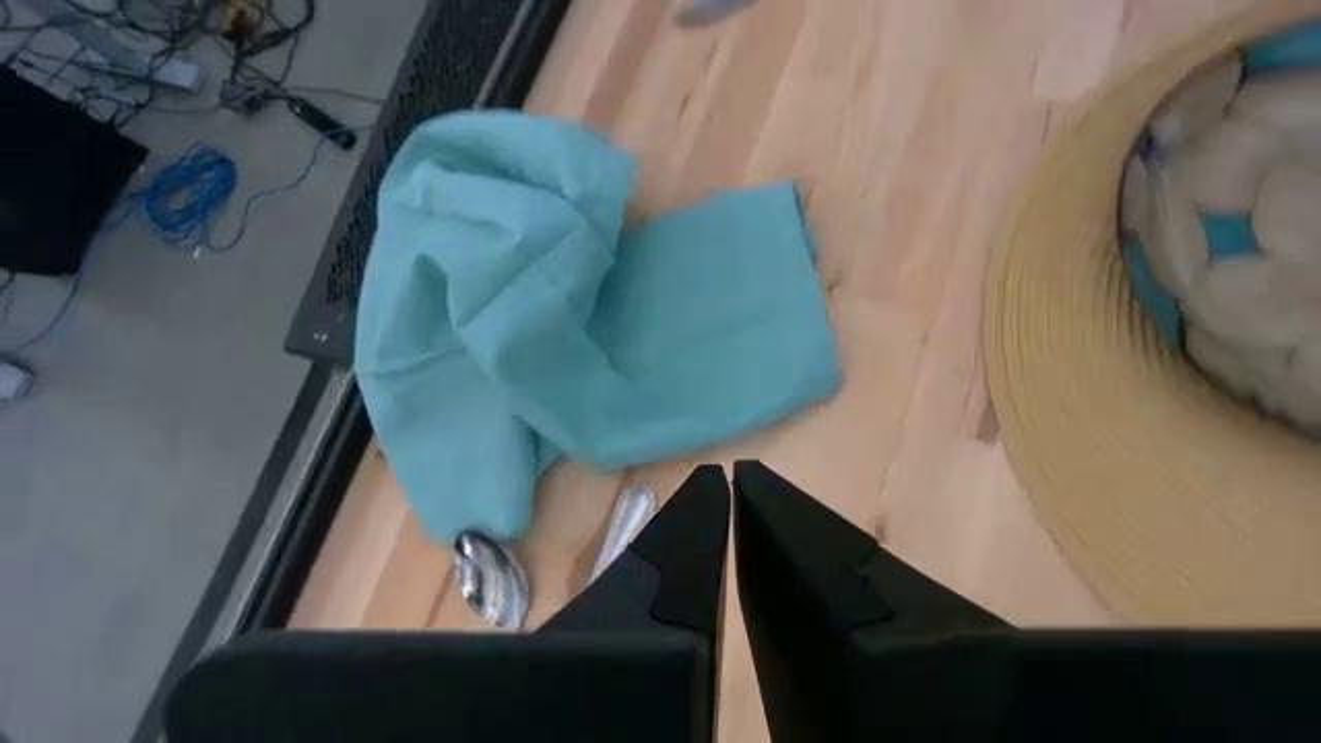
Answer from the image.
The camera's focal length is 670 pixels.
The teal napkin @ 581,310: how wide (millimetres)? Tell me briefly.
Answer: Edge to edge, the teal napkin @ 581,310 spans 279 mm.
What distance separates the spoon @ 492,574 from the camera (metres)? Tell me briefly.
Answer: Seen from the camera, the spoon @ 492,574 lies at a depth of 0.369 m.
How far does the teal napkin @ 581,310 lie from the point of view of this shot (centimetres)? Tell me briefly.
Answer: From the viewpoint of this photo, the teal napkin @ 581,310 is 36.5 cm away.
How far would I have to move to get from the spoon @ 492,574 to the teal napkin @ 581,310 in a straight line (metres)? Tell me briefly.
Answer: The distance from the spoon @ 492,574 to the teal napkin @ 581,310 is 0.154 m.
